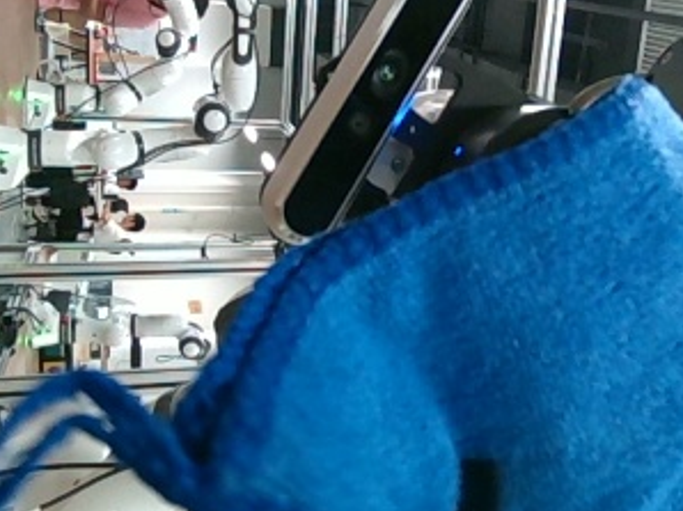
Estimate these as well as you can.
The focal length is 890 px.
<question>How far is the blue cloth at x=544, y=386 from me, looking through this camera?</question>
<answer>approx. 15.1 centimeters</answer>
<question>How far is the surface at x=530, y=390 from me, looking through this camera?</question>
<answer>approx. 15.1 centimeters</answer>
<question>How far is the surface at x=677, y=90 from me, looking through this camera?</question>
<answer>approx. 26.9 centimeters</answer>
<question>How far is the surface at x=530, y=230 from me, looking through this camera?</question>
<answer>approx. 15.2 centimeters</answer>
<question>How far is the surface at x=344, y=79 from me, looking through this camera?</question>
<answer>approx. 30.7 centimeters</answer>
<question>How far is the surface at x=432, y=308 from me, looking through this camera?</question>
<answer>approx. 14.7 centimeters</answer>
